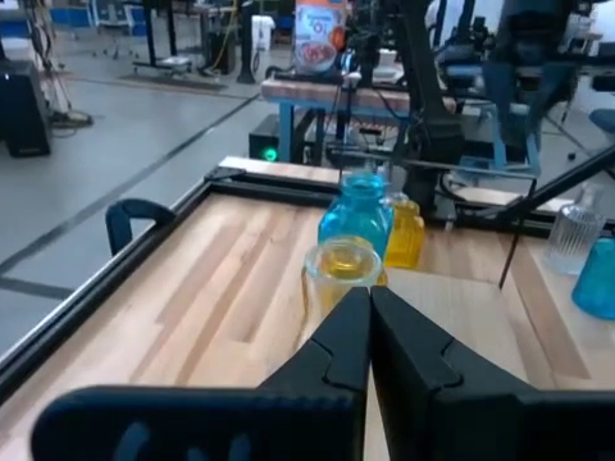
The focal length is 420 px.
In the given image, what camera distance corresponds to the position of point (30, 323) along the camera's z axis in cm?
167.7

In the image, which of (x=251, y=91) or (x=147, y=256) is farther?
(x=251, y=91)

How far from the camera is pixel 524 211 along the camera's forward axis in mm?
657

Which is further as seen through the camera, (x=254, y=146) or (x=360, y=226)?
(x=254, y=146)

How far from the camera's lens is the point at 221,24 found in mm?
5812

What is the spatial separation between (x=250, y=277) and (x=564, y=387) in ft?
1.238

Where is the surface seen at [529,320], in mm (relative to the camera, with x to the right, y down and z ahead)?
(272, 110, 486)

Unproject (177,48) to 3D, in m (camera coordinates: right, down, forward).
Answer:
(-1.819, -2.572, 5.976)

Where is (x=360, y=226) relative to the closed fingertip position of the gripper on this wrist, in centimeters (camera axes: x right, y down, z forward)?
(3.3, -2.4, 27.8)

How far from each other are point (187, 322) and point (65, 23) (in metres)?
7.471

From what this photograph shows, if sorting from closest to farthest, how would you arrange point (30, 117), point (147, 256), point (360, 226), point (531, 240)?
point (360, 226)
point (147, 256)
point (531, 240)
point (30, 117)

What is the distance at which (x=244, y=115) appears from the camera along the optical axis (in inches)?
170.48

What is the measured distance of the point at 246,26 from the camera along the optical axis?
571.5 cm

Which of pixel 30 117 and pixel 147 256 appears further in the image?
pixel 30 117

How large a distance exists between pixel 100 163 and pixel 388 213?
10.454 feet

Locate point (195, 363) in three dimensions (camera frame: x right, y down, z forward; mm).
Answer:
(-110, 132, 418)

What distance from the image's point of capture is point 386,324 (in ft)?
0.270

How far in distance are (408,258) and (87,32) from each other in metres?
7.462

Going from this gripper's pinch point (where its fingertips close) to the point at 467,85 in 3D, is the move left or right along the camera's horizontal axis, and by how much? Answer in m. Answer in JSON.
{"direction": "right", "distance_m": 0.165}

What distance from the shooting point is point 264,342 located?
445mm

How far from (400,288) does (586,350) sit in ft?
0.731

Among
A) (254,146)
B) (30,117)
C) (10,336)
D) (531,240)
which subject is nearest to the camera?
(531,240)

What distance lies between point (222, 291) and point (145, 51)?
6.473 metres

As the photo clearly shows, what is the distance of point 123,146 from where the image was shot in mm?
3440

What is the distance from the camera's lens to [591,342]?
45.6 centimetres

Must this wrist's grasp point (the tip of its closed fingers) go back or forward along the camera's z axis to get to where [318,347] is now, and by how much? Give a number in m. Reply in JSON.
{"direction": "back", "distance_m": 0.038}

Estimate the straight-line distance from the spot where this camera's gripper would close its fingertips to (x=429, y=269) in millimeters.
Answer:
494
